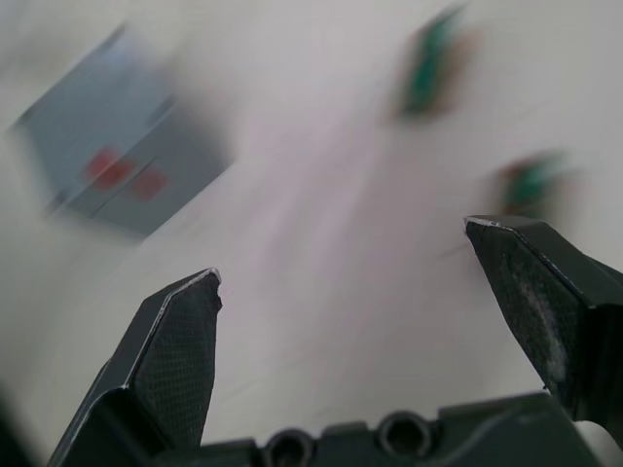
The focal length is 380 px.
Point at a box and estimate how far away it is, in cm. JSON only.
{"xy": [122, 145], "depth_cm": 16.2}
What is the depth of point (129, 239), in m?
0.205
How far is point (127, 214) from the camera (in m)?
0.183
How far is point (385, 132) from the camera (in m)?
0.191
